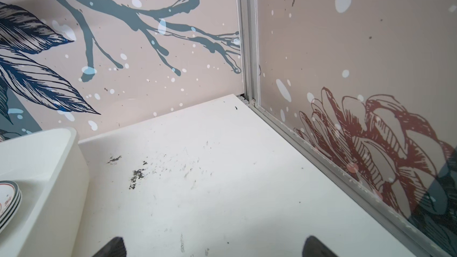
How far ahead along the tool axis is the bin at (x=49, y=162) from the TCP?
Roughly 230 millimeters.
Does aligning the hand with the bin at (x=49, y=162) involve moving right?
No
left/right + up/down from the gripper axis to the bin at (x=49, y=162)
Left: 308 millimeters, down: 99 millimeters.
